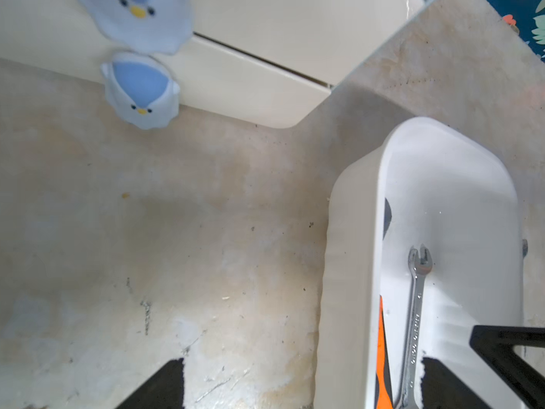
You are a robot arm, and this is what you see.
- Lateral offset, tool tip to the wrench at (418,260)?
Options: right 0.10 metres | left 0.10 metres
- right 0.10 metres
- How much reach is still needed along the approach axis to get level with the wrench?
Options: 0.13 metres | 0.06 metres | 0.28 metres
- 0.13 metres
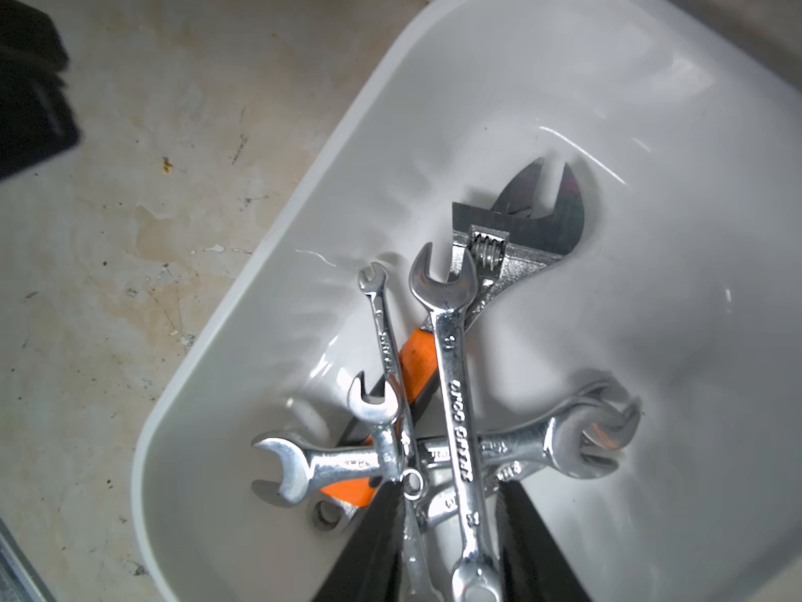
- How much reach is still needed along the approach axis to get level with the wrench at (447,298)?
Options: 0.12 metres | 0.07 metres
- 0.07 metres
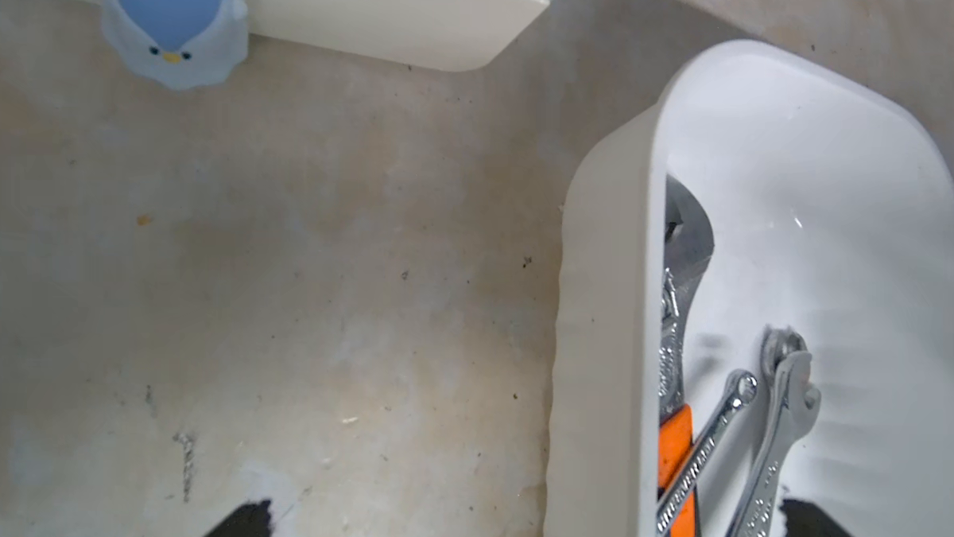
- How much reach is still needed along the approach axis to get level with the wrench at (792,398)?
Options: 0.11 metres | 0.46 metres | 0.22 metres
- 0.11 metres
